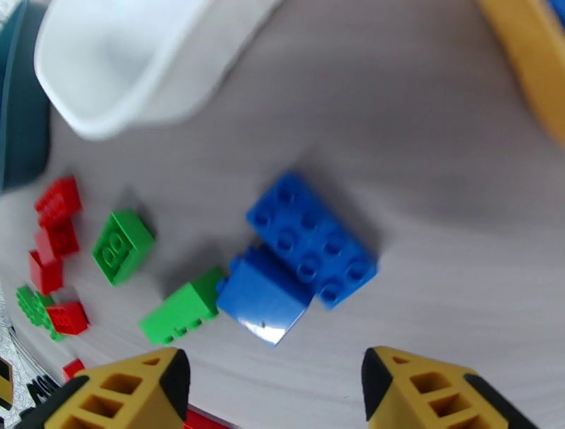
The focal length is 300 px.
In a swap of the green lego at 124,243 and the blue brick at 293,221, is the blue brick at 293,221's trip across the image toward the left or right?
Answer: left
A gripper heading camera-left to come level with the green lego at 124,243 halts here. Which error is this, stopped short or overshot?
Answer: stopped short
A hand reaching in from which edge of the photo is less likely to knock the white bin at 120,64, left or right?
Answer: right
